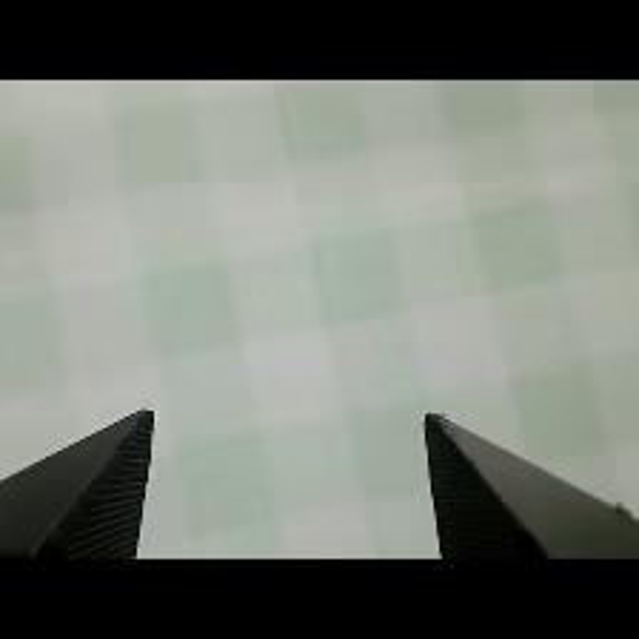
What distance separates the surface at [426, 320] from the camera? 31 cm
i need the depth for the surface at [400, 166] 32 cm
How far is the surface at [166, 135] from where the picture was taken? 31 cm
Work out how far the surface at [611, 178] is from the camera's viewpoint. 33 cm
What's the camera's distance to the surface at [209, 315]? 31 cm
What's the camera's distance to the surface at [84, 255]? 30 cm
